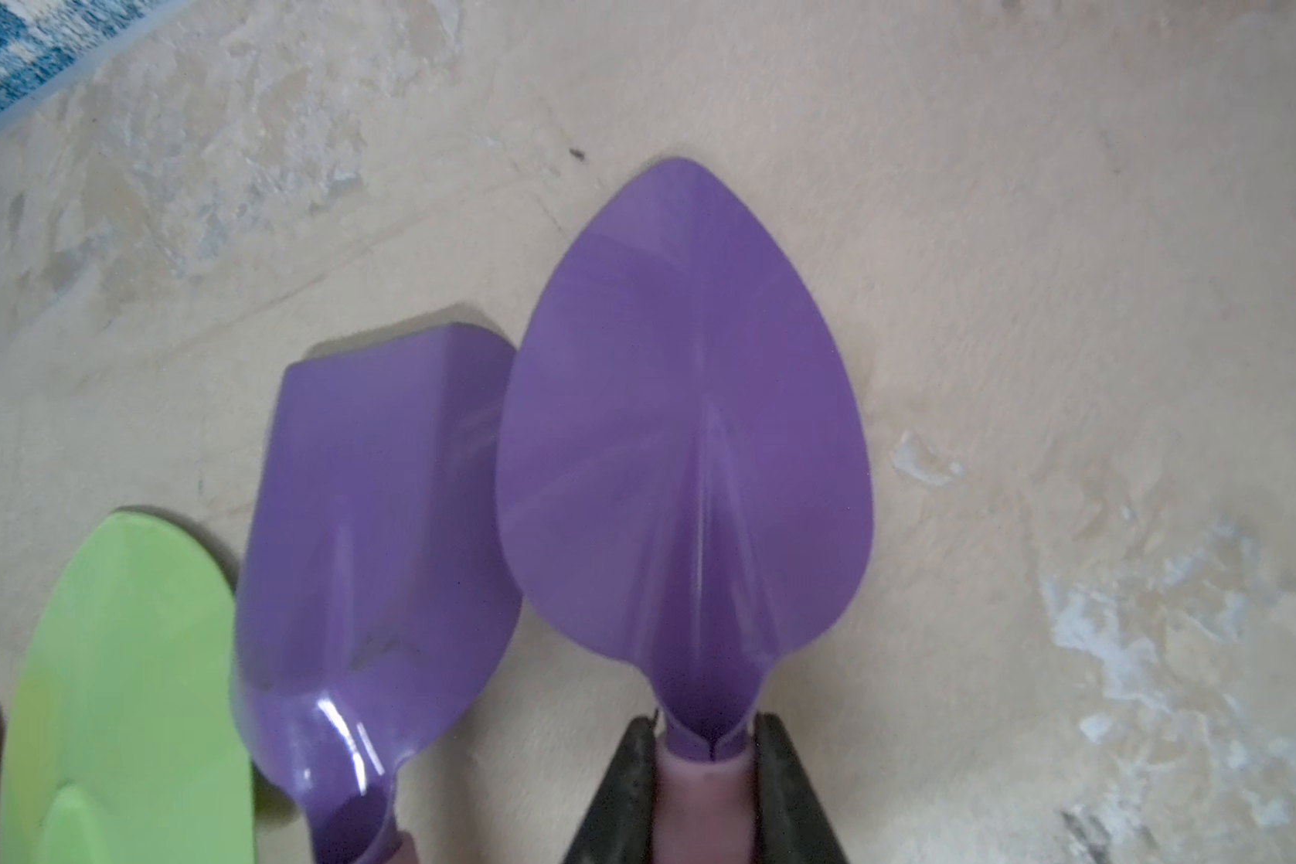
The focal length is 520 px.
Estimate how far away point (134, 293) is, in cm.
14.4
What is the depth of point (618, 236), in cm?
11.3
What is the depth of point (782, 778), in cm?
7.7
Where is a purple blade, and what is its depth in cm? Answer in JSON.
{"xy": [381, 600], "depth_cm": 9.7}
